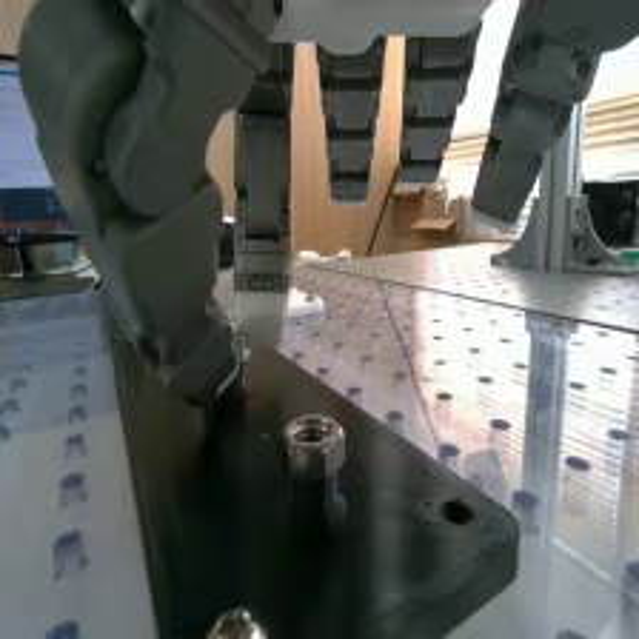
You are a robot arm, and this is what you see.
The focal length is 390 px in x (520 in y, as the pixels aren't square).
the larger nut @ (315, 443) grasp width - 0.5 inches
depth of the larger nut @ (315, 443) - 3.1 inches
